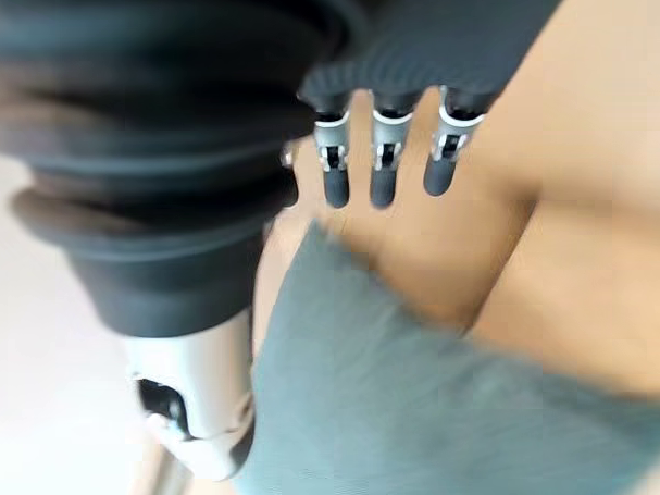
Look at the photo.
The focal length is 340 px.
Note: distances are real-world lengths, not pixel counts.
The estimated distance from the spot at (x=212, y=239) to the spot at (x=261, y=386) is 0.449 m.
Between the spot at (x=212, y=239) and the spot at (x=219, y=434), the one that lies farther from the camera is the spot at (x=219, y=434).
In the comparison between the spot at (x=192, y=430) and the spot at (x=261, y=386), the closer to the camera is the spot at (x=192, y=430).
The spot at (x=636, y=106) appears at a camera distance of 0.260 m.
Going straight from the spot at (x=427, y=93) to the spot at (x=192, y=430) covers 0.518 m.
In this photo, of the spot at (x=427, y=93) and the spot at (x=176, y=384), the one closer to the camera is the spot at (x=176, y=384).
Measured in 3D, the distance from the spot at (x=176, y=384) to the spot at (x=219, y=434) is 0.035 m.
